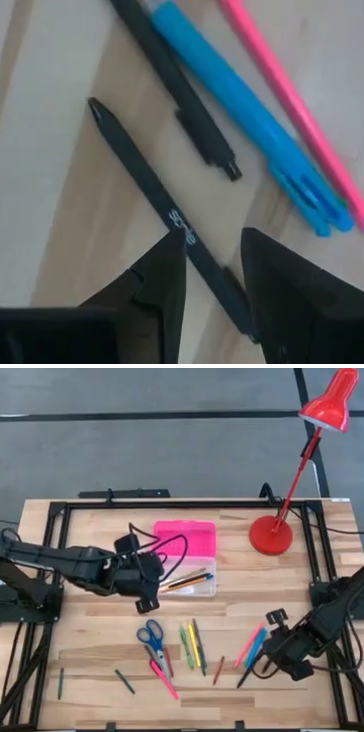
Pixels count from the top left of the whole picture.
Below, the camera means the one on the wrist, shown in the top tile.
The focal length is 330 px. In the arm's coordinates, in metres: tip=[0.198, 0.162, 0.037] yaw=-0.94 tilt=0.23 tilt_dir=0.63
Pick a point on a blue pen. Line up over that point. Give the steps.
Blue pen: pixel (247, 111)
Where the gripper would land: (204, 207)
Error right in the picture ~ 0.019 m
Error up in the picture ~ 0.046 m
Picture right, in the arm's axes = (cos(yaw), sin(yaw)) = (cos(-0.94), sin(-0.94)) = (0.590, -0.808)
Picture up, in the arm's axes = (-sin(yaw), cos(yaw)) = (0.808, 0.590)
Move = error right * picture right + error up * picture up = 0.019 * (0.590, -0.808) + 0.046 * (0.808, 0.590) = (0.048, 0.012) m
New position = tip + move = (0.198, 0.162) + (0.048, 0.012) = (0.246, 0.174) m
Distance to move = sqrt(0.048**2 + 0.012**2) = 0.049 m
Lined up before moving (within 0.02 m)? 0.049 >= 0.02, so no
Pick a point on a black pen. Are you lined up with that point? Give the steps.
Black pen: pixel (151, 182)
Where the gripper would land: (204, 207)
Error right in the picture ~ -0.025 m
Error up in the picture ~ 0.013 m
Picture right, in the arm's axes = (cos(yaw), sin(yaw)) = (cos(-0.94), sin(-0.94)) = (0.590, -0.808)
Picture up, in the arm's axes = (-sin(yaw), cos(yaw)) = (0.808, 0.590)
Move = error right * picture right + error up * picture up = -0.025 * (0.590, -0.808) + 0.013 * (0.808, 0.590) = (-0.004, 0.028) m
New position = tip + move = (0.198, 0.162) + (-0.004, 0.028) = (0.194, 0.190) m
Distance to move = sqrt((-0.004)**2 + 0.028**2) = 0.028 m
Lined up (within 0.02 m)? 0.028 >= 0.02, so no
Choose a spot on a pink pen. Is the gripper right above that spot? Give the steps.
Pink pen: pixel (299, 111)
Where the gripper would land: (204, 207)
Error right in the picture ~ 0.044 m
Error up in the picture ~ 0.047 m
Picture right, in the arm's axes = (cos(yaw), sin(yaw)) = (cos(-0.94), sin(-0.94)) = (0.590, -0.808)
Picture up, in the arm's axes = (-sin(yaw), cos(yaw)) = (0.808, 0.590)
Move = error right * picture right + error up * picture up = 0.044 * (0.590, -0.808) + 0.047 * (0.808, 0.590) = (0.064, -0.008) m
New position = tip + move = (0.198, 0.162) + (0.064, -0.008) = (0.262, 0.154) m
Distance to move = sqrt(0.064**2 + (-0.008)**2) = 0.064 m
Lined up (within 0.02 m)? 0.064 >= 0.02, so no
